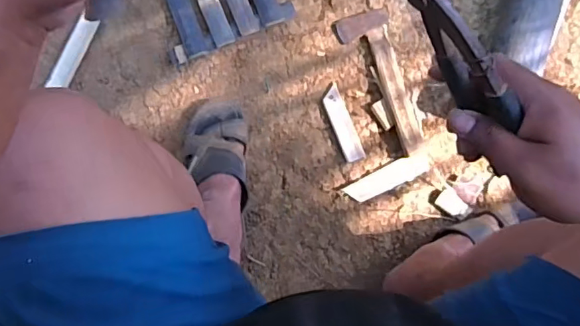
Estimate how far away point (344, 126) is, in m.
0.879
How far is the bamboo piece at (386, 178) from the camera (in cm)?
86.5
